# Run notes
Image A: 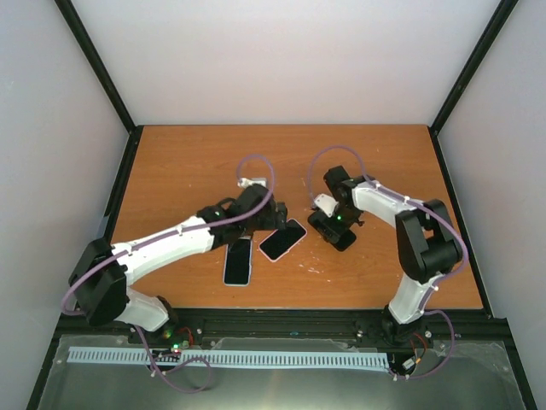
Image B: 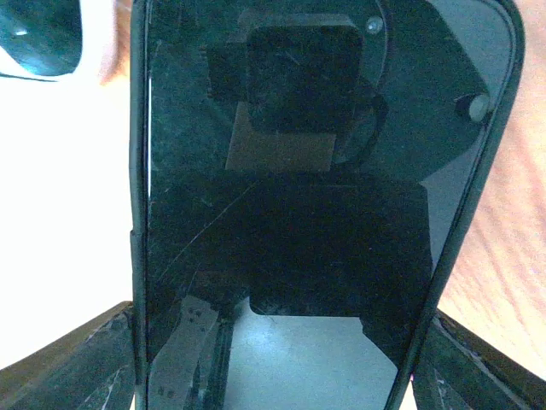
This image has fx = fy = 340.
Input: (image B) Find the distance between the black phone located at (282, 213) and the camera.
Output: 7.9 cm
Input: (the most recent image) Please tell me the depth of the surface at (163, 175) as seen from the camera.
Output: 7.4 cm
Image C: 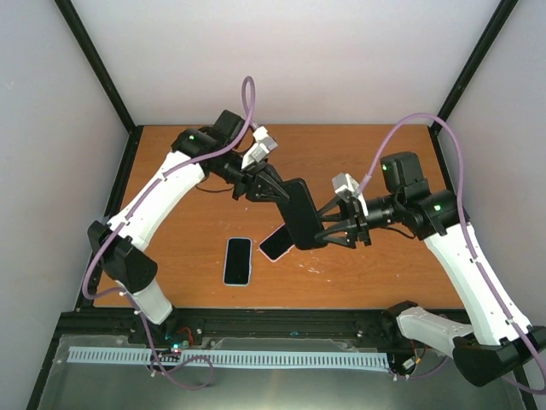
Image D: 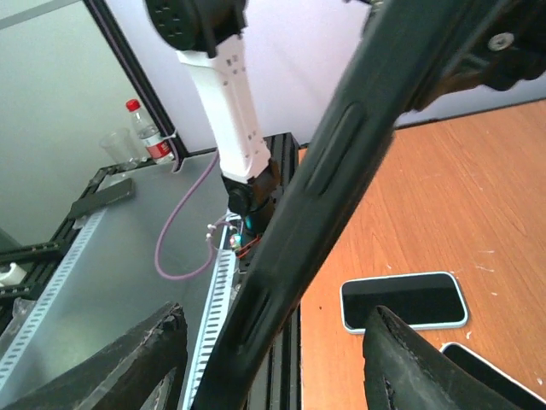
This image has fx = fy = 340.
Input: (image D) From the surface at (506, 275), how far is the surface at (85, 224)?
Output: 83.6 cm
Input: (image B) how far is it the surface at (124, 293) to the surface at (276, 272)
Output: 6.8 cm
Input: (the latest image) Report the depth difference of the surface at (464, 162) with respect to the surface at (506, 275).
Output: 16.5 cm
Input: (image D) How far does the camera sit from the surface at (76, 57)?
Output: 84.4 cm
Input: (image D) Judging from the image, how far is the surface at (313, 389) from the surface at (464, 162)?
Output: 46.3 cm
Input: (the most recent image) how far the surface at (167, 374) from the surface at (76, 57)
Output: 98.8 cm
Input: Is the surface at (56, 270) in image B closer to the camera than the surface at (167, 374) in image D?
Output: No
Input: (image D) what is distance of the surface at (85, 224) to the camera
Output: 79.3 cm
